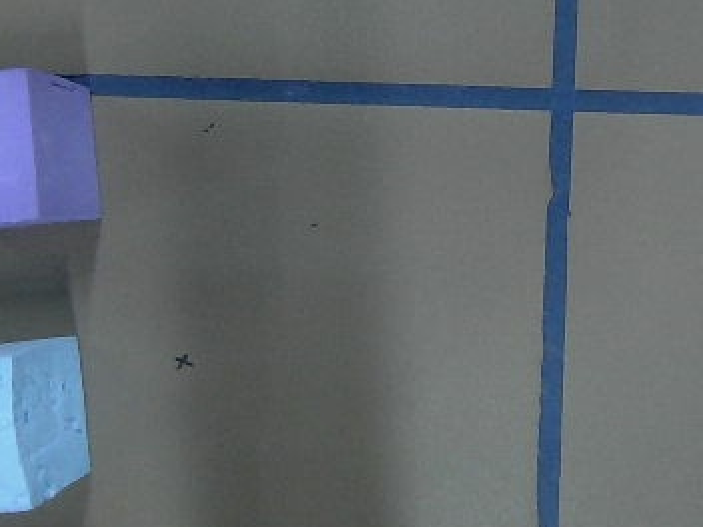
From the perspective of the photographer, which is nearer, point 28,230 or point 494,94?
point 494,94

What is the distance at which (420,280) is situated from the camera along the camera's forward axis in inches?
16.22

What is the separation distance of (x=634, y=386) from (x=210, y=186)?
208 millimetres

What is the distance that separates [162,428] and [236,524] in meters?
0.054

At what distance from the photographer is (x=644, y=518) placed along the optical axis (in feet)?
1.329

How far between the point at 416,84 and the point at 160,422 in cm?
18.9

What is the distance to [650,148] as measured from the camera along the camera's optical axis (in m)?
0.395

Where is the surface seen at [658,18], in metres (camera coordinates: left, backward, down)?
(-0.135, -0.391, -0.108)

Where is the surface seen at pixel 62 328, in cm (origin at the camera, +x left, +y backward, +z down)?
(12.8, -43.5, 2.8)

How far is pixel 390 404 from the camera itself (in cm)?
41.7

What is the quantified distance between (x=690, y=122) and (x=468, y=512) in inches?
7.81

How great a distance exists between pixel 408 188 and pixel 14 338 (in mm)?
190

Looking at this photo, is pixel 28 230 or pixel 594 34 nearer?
pixel 594 34

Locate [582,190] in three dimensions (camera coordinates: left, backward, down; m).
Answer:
(-0.102, -0.400, -0.032)

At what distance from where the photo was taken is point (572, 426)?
16.02 inches

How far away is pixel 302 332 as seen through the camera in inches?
16.55

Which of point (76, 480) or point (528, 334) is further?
point (76, 480)

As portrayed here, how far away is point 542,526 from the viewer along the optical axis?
1.349 ft

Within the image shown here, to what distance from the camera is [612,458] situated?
40.5 centimetres

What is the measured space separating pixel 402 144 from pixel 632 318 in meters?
0.128

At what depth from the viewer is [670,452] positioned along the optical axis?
15.82 inches
